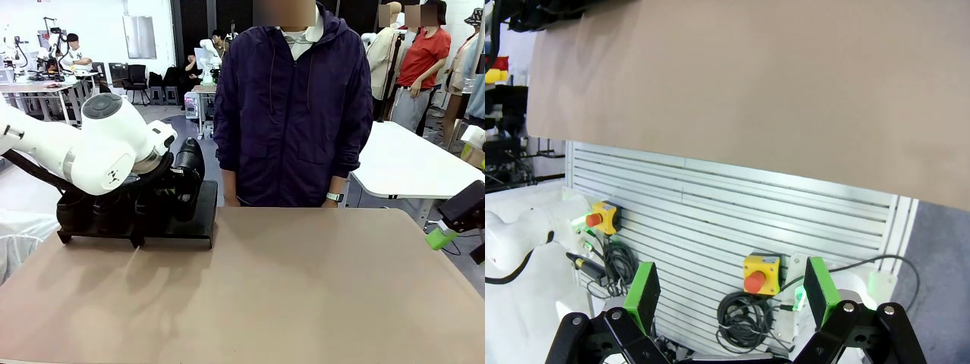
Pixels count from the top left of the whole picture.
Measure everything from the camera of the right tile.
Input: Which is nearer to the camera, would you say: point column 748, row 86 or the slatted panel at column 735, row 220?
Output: point column 748, row 86
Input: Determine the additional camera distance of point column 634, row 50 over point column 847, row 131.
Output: 14.0 centimetres
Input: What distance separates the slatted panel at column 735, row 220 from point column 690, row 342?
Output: 45.0 centimetres
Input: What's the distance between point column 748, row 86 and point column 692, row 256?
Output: 45.8 centimetres
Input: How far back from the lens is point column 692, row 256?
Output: 70.2 centimetres
